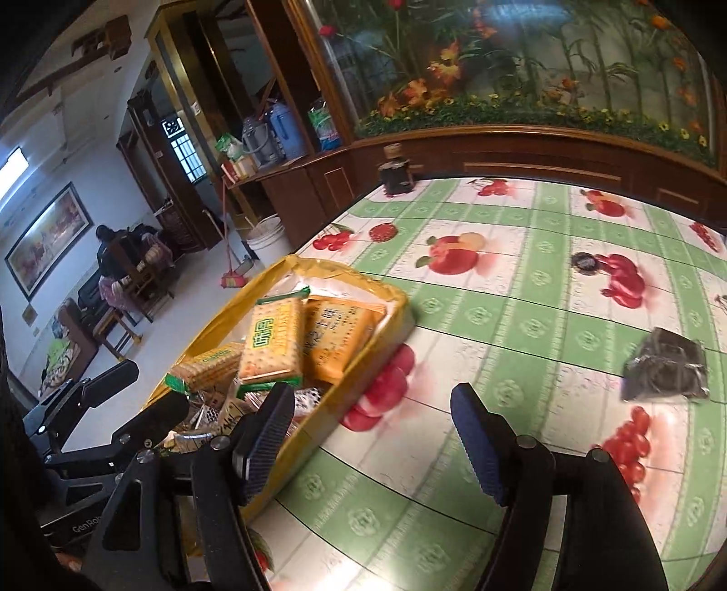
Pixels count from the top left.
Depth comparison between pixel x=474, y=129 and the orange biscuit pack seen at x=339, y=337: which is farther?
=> Pixel x=474, y=129 is further.
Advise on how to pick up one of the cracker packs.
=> Grip it gently by its sides so that the crackers inside don't get crushed.
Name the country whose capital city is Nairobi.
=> Kenya
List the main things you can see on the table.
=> Snack tray, dark bottle, dark plastic-wrapped item, small round black object
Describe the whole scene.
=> A table with a green and white fruit-patterned cover holds a yellow-edged tray of packaged snacks, a dark bottle and a few small dark items. Black gripper fingers reach in from the bottom of the view. Behind the table are a wooden cabinet with a floral panel and a room with chairs, a framed picture and a white bucket.
